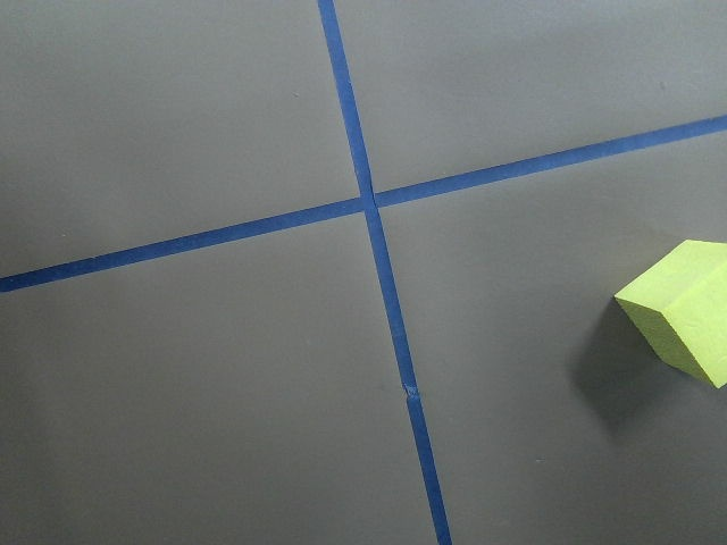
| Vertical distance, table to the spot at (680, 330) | 6.1 centimeters |
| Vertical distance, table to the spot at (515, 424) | 0.0 centimeters |
